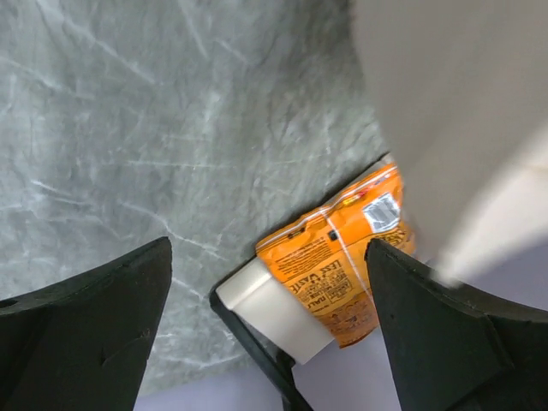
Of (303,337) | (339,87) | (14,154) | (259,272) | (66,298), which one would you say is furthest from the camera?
(303,337)

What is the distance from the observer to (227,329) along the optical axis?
41.8 cm

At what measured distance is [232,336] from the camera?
17.02 inches

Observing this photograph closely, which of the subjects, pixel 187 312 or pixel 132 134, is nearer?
pixel 132 134

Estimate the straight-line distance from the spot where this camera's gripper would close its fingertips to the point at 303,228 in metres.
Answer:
0.18

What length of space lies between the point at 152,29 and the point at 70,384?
200 mm

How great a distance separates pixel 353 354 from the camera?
538 mm

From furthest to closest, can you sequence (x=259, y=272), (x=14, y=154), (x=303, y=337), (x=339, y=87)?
(x=303, y=337)
(x=259, y=272)
(x=339, y=87)
(x=14, y=154)

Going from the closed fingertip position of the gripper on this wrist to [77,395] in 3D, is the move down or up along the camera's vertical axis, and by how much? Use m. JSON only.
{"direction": "down", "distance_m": 0.029}

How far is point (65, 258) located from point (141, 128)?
0.397 ft

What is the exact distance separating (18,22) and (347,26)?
0.723ft

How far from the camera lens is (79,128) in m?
0.22

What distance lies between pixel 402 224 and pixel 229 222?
0.589 ft

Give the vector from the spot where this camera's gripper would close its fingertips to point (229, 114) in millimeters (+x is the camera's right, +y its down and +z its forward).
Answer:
(-35, -88, 113)

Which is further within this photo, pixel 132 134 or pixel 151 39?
pixel 132 134

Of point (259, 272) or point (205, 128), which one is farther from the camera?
point (259, 272)

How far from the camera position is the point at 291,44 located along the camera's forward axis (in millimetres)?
257

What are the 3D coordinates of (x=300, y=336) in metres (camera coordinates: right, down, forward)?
(0.026, 0.180, 0.453)

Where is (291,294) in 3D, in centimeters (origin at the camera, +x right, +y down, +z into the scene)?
(1.3, 10.2, 38.1)

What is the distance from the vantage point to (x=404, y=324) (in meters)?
0.10

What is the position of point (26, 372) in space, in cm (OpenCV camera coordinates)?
(-5.0, 3.3, 6.6)

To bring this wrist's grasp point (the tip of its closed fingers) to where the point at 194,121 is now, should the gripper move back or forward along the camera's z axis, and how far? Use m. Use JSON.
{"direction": "forward", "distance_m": 0.103}

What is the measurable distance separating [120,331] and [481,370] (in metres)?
0.10

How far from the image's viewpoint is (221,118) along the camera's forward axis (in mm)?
262

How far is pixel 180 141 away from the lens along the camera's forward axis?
25.5 centimetres

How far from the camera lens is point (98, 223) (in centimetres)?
25.8

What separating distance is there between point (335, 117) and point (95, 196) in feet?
0.71
